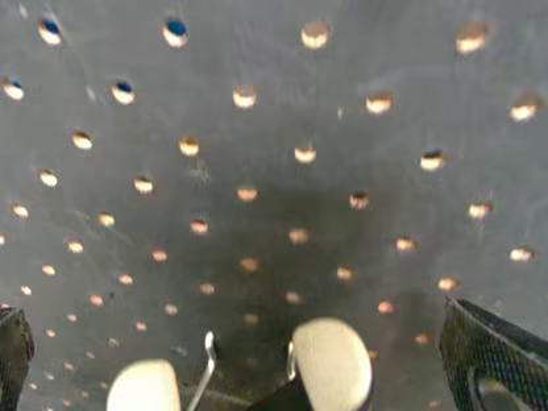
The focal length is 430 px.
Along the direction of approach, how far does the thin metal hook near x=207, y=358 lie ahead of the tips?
The along-axis distance from the fingertips to the thin metal hook near x=207, y=358 works out to 4.0 cm.

